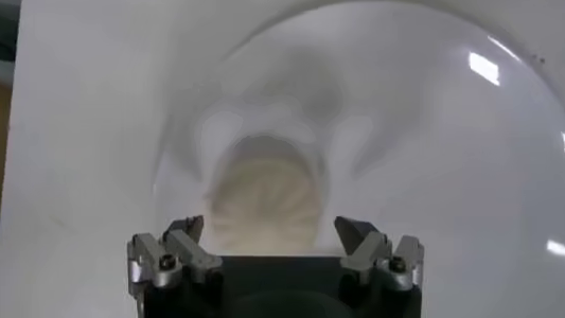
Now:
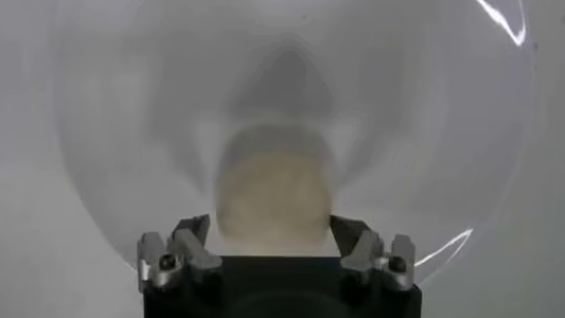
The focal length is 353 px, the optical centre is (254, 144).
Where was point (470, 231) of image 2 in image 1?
out of view
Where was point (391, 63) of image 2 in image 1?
[453, 197]
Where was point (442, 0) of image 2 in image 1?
[504, 146]
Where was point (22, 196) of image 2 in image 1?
[107, 288]
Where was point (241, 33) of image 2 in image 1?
[319, 162]
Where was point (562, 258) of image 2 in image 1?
out of view
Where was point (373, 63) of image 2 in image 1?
[436, 196]
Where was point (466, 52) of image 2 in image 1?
[525, 193]
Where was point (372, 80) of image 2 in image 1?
[434, 211]
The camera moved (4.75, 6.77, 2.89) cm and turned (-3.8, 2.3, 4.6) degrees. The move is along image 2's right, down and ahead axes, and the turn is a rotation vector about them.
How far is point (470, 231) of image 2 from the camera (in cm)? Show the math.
Match in image 1: out of view, so can't triangulate
Estimated depth ≈ 26.5 cm
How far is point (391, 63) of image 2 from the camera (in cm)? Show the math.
Match in image 1: (453, 197)
Lens distortion: small
Without the rotation = (453, 197) rotated by (3.8, -2.3, -4.6) degrees = (436, 157)
Shift in y = 157 - 63 = 94 px
Pixels from centre = 157 - 144 = 13 px
Depth = (focal length × move down - pixels from centre × move ahead) / shift = (353 × 6.77 - 13 × 2.89) / 94 = (2389.81 - 37.57) / 94 = 2352.24 / 94 = 25.0 cm
